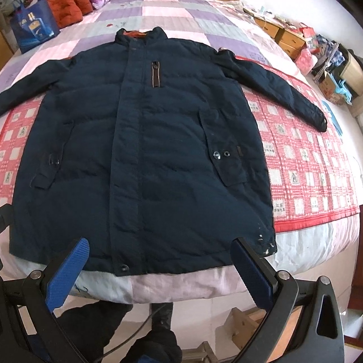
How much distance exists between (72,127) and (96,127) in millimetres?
64

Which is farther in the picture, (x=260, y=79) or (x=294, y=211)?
(x=260, y=79)

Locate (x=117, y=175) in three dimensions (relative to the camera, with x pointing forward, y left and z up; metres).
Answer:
(0.294, 0.115, 0.011)

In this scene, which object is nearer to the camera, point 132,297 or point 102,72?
point 132,297

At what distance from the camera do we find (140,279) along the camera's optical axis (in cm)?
28.6

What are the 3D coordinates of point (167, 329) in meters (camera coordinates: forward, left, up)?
(0.528, 0.038, -0.625)

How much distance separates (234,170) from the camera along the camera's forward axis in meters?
0.35

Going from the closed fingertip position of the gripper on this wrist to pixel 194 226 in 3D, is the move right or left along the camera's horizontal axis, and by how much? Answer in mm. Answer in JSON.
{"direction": "right", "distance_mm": 39}

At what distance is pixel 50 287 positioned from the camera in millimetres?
50

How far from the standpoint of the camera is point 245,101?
1.399 feet

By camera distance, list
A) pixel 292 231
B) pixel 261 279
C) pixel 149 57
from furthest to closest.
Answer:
pixel 149 57
pixel 292 231
pixel 261 279

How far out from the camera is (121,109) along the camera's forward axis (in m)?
0.35

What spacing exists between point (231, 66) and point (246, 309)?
110.2cm

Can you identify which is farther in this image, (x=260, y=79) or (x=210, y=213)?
(x=260, y=79)

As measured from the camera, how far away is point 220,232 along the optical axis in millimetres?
297

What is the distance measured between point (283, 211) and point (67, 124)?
0.56 metres

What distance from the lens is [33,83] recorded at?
337mm

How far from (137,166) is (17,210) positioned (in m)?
0.31

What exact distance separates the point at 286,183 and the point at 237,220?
0.21 metres

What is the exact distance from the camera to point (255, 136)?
388mm

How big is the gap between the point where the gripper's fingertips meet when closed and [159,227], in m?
0.16

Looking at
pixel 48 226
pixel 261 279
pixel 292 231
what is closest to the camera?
pixel 261 279

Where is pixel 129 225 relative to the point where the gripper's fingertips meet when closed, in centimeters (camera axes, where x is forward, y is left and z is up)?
(14.8, 7.2, -3.2)

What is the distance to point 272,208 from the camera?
13.42 inches

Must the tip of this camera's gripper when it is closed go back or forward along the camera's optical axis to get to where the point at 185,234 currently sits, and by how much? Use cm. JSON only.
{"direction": "forward", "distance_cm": 15.9}

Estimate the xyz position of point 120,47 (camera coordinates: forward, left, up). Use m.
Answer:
(0.447, 0.199, 0.486)

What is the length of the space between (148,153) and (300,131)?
532 millimetres
